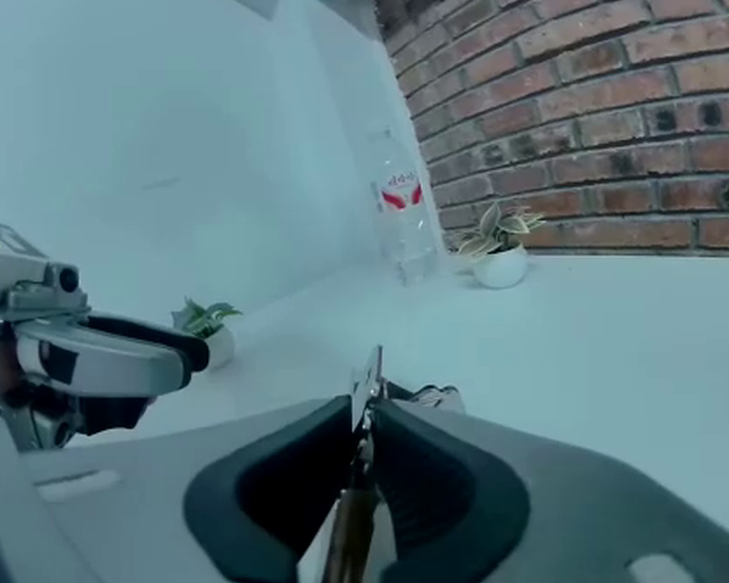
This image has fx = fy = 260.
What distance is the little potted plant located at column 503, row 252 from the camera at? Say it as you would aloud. Twenty-five centimetres
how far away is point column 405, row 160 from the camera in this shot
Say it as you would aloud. Thirty-one centimetres
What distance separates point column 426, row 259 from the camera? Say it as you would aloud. Thirty-five centimetres
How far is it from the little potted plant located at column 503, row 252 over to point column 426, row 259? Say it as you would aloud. Eleven centimetres
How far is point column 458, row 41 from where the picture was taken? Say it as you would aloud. Thirty-nine centimetres
